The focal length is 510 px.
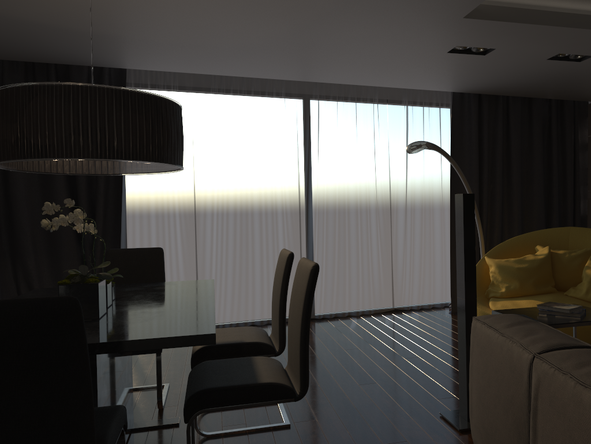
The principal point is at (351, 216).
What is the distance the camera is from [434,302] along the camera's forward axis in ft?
20.3

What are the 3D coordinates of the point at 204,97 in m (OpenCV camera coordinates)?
(-1.51, -1.21, 5.19)

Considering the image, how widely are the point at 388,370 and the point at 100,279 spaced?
2.28 metres

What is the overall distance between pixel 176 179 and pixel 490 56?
3.21 metres

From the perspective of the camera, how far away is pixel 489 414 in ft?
7.08

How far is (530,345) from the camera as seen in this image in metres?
1.93

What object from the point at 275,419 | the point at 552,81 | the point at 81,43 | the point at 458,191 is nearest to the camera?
the point at 275,419

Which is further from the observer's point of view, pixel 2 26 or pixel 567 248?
pixel 567 248

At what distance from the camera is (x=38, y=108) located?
2.02 m

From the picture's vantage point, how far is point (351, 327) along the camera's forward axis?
5.23 meters

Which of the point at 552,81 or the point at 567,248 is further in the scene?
the point at 552,81

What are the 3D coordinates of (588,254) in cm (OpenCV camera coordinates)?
(203, 32, 434)

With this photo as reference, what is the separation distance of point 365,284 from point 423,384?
95.9 inches

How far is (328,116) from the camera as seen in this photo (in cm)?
571

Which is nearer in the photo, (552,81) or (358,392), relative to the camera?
(358,392)

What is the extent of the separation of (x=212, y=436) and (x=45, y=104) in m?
1.82

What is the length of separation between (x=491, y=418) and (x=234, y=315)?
3.64 meters

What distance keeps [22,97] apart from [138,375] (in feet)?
7.99

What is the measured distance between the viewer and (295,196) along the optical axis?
5536 mm

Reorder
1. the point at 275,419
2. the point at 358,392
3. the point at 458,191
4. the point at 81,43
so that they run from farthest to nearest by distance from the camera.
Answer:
1. the point at 458,191
2. the point at 81,43
3. the point at 358,392
4. the point at 275,419

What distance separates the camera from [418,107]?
239 inches

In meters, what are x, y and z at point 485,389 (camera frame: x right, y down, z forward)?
(0.58, 0.75, 2.21)

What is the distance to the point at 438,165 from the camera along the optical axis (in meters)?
6.12
